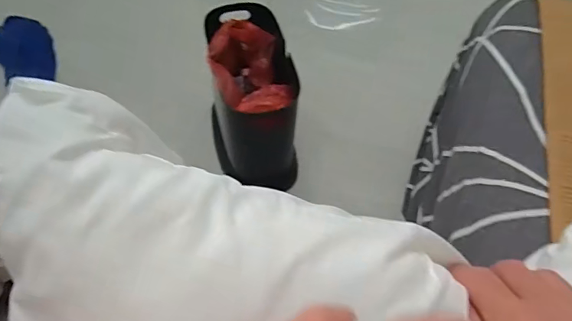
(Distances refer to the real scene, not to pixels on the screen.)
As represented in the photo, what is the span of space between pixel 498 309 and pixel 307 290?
0.130 metres

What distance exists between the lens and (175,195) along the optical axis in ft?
0.564

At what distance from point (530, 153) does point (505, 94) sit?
105 millimetres

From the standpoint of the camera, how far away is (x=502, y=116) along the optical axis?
0.645m

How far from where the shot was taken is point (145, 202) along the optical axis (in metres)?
0.164

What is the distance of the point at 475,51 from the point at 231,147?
0.477m

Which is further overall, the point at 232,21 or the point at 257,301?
the point at 232,21

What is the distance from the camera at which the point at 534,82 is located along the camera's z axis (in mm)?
658

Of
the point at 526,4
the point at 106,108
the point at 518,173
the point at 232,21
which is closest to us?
the point at 106,108

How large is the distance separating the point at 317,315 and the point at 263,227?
1.79 inches

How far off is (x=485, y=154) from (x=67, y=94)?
0.558 metres

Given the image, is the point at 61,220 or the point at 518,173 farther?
the point at 518,173

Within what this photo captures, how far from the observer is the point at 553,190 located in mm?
555

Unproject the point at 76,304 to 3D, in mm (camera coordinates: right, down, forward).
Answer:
(-74, 51, 158)

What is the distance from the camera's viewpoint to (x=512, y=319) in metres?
0.242

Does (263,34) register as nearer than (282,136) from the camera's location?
No

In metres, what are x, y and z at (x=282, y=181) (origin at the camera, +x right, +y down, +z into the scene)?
(-0.009, 0.046, 0.993)

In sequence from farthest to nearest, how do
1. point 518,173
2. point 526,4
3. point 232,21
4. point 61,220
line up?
point 232,21
point 526,4
point 518,173
point 61,220

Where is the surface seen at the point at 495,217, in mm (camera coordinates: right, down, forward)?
(246, 67, 547)

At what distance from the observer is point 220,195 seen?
18.5 cm

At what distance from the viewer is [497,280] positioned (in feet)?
0.912

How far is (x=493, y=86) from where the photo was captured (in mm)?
679

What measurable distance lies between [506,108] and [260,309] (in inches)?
22.99
